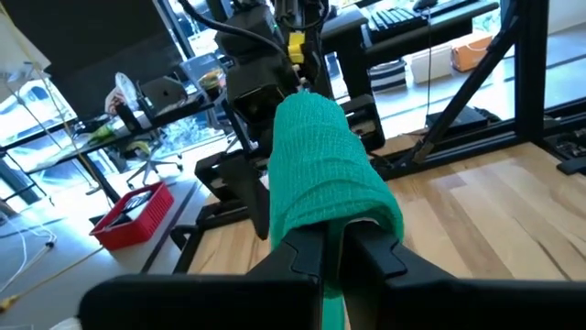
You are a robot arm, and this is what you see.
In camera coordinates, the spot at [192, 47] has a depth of 10.1ft.
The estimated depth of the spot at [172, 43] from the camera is 9.8ft.
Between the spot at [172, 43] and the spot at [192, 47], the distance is 0.7ft.
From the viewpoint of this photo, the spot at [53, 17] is 9.1ft away.
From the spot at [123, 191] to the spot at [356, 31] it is 9.5ft.
